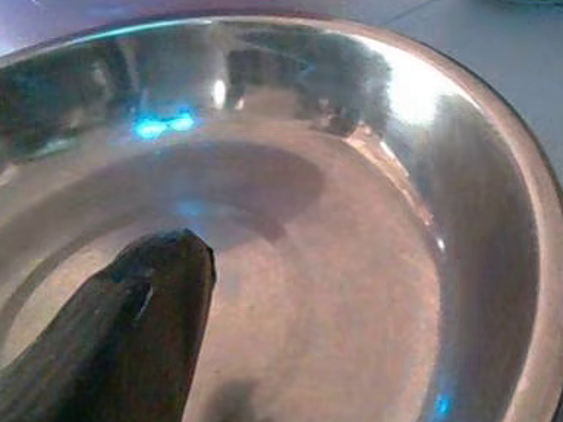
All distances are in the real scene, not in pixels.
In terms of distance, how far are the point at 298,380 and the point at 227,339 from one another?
1.9 centimetres

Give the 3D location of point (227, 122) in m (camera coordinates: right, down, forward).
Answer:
(-0.015, -0.025, 0.173)

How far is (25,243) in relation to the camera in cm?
16.7

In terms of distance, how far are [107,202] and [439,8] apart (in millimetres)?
135

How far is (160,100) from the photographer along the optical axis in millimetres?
176

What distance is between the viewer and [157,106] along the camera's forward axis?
0.579ft

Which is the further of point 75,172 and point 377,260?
point 75,172

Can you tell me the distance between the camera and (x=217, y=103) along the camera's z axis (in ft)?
0.57

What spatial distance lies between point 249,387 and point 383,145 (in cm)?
6.5

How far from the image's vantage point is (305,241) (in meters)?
0.14

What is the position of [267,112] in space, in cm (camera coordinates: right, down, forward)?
(-0.3, -2.7, 16.7)

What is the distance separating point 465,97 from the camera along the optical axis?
0.12 m

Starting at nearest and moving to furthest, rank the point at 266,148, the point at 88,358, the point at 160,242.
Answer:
1. the point at 88,358
2. the point at 160,242
3. the point at 266,148

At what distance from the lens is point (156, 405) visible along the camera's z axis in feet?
0.25

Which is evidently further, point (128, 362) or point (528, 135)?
point (528, 135)

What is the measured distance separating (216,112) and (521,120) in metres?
0.09

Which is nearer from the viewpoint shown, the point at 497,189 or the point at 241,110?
the point at 497,189

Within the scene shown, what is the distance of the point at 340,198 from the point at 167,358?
75 mm

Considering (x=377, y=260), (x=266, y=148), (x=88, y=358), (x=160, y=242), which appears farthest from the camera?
(x=266, y=148)

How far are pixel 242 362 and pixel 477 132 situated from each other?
0.214ft

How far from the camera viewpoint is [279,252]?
5.60 inches

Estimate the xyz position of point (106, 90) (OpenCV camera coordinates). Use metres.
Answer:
(-0.049, -0.034, 0.176)

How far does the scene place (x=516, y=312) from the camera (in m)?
0.09
